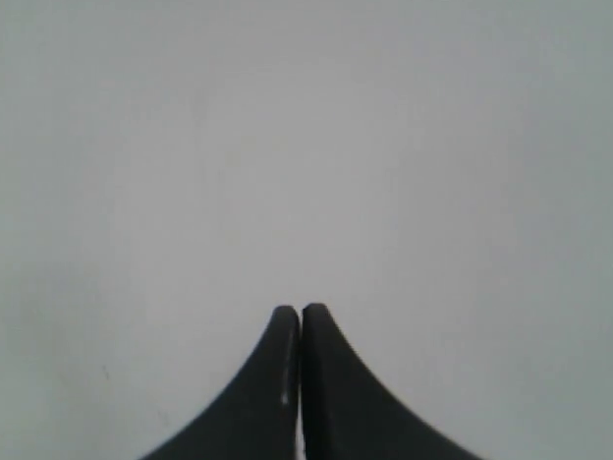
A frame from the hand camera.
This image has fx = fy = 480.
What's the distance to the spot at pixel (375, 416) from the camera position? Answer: 2.9 in
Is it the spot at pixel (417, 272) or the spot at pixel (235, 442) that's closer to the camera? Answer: the spot at pixel (235, 442)
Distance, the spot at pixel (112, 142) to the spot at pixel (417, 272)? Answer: 10.0 in
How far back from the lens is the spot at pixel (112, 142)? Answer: 14.7 in
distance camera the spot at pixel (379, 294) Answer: 14.4 in
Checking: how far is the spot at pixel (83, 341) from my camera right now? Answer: 13.9 in
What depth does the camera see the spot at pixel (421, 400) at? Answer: 14.1 in
